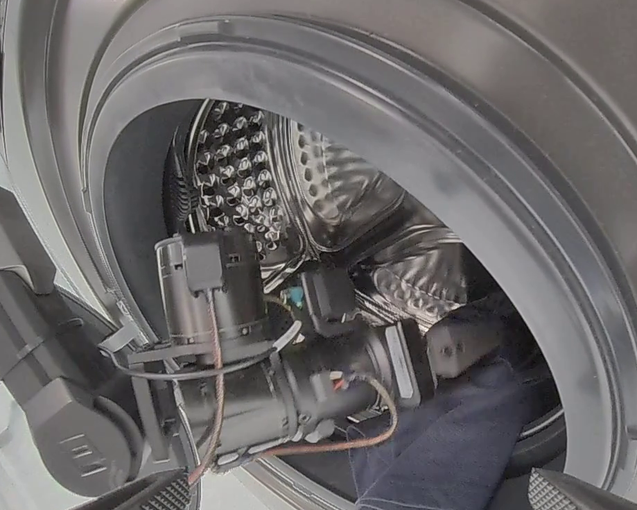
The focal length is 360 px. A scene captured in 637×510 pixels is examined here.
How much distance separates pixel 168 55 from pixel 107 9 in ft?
0.146

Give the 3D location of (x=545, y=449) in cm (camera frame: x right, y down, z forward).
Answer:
(13.1, 11.2, 16.7)

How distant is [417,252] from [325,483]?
28.4cm

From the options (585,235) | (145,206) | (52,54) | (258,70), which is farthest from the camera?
(145,206)

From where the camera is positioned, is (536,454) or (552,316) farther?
(536,454)

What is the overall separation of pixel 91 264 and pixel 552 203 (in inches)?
12.40

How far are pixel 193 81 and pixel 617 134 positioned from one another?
0.098 metres

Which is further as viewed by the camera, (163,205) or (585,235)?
(163,205)

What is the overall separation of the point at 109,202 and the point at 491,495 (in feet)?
0.926

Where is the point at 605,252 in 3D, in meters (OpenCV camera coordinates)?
(0.055, -0.002, 0.057)

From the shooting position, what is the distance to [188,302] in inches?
6.76

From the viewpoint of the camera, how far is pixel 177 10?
89 millimetres

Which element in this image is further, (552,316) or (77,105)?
(77,105)

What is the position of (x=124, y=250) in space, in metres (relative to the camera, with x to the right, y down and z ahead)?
(-0.134, -0.005, 0.235)

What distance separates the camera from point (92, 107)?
138mm

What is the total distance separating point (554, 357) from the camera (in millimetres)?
71

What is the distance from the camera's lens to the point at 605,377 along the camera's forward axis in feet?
0.212

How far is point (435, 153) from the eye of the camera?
0.067 m

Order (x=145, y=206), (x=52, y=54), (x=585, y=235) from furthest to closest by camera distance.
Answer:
(x=145, y=206)
(x=52, y=54)
(x=585, y=235)

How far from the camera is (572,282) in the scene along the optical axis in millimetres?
62

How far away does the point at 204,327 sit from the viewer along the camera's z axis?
17.4 cm

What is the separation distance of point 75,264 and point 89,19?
0.242m

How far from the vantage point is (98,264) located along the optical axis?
267 mm
